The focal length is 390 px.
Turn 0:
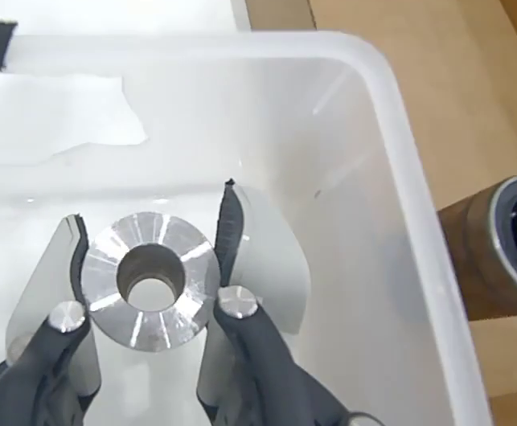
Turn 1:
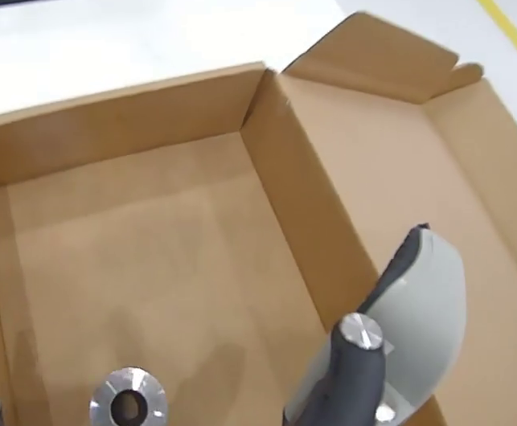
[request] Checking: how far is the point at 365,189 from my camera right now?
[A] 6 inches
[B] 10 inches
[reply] [B]
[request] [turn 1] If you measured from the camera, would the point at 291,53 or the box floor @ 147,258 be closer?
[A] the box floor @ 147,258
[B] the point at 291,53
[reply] [A]
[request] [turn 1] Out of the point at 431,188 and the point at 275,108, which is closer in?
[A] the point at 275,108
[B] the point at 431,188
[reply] [A]
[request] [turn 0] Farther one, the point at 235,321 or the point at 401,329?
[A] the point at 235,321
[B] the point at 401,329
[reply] [B]
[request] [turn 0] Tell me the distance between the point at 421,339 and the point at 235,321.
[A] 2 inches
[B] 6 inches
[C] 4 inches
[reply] [A]
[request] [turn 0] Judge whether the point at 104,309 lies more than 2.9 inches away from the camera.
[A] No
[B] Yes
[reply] [B]
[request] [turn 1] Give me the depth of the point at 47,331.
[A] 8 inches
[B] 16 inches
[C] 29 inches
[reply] [A]
